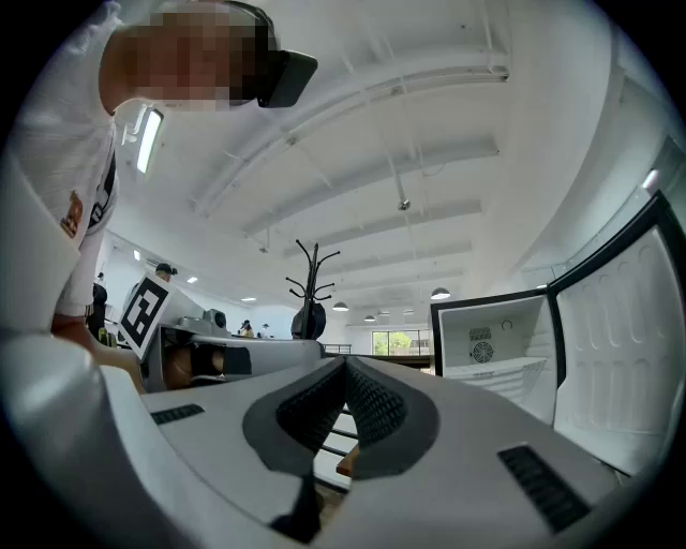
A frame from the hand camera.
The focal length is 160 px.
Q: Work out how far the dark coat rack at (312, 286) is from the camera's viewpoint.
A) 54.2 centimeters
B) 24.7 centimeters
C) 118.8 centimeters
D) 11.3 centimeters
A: C) 118.8 centimeters
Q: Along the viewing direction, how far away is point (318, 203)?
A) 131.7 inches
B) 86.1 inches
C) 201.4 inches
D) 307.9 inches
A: A) 131.7 inches
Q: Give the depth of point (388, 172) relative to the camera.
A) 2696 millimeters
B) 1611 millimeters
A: A) 2696 millimeters
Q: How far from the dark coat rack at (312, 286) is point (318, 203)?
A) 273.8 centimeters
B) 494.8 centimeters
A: A) 273.8 centimeters
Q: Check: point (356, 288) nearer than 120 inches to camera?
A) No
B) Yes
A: A) No
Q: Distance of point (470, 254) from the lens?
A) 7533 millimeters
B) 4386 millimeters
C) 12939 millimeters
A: B) 4386 millimeters
